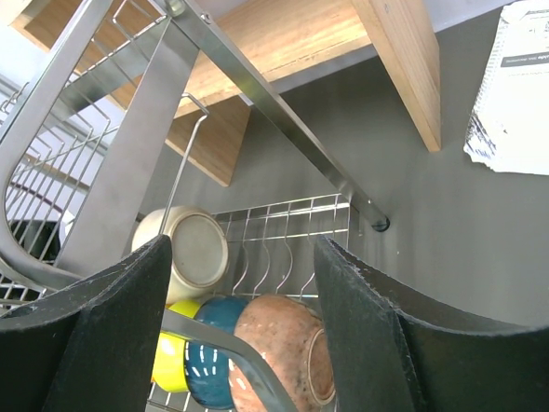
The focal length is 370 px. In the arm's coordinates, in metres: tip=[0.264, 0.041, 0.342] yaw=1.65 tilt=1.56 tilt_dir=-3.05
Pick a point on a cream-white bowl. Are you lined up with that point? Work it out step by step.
Cream-white bowl: pixel (200, 249)
Spot straight below the gripper: (445, 382)
Gap right in the image: about -0.244 m
Gap up in the image: about 0.182 m
Image right, in the arm's axes = (cos(yaw), sin(yaw)) = (cos(1.65), sin(1.65)) = (-0.079, 0.997)
Image up, in the arm's axes = (-sin(yaw), cos(yaw)) = (-0.997, -0.079)
Move = gap right * image right + gap up * image up = -0.244 * (-0.079, 0.997) + 0.182 * (-0.997, -0.079) = (-0.162, -0.258) m
Goal = tip + move = (0.264, 0.041) + (-0.162, -0.258) = (0.102, -0.217) m
Distance to move = sqrt((-0.162)^2 + (-0.258)^2) = 0.305 m
Lined up (within 0.02 m)? 0.305 >= 0.02, so no
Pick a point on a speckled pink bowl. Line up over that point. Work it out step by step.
Speckled pink bowl: pixel (283, 330)
Spot straight below the gripper: (445, 382)
Gap right in the image: about -0.095 m
Gap up in the image: about 0.032 m
Image right, in the arm's axes = (cos(yaw), sin(yaw)) = (cos(1.65), sin(1.65)) = (-0.079, 0.997)
Image up, in the arm's axes = (-sin(yaw), cos(yaw)) = (-0.997, -0.079)
Move = gap right * image right + gap up * image up = -0.095 * (-0.079, 0.997) + 0.032 * (-0.997, -0.079) = (-0.024, -0.097) m
Goal = tip + move = (0.264, 0.041) + (-0.024, -0.097) = (0.240, -0.056) m
Distance to move = sqrt((-0.024)^2 + (-0.097)^2) = 0.100 m
Already lined up (within 0.02 m)? 0.100 >= 0.02, so no
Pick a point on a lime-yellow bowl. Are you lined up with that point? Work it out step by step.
Lime-yellow bowl: pixel (169, 361)
Spot straight below the gripper: (445, 382)
Gap right in the image: about -0.262 m
Gap up in the image: about 0.034 m
Image right, in the arm's axes = (cos(yaw), sin(yaw)) = (cos(1.65), sin(1.65)) = (-0.079, 0.997)
Image up, in the arm's axes = (-sin(yaw), cos(yaw)) = (-0.997, -0.079)
Move = gap right * image right + gap up * image up = -0.262 * (-0.079, 0.997) + 0.034 * (-0.997, -0.079) = (-0.013, -0.264) m
Goal = tip + move = (0.264, 0.041) + (-0.013, -0.264) = (0.251, -0.223) m
Distance to move = sqrt((-0.013)^2 + (-0.264)^2) = 0.264 m
Lined up (within 0.02 m)? 0.264 >= 0.02, so no
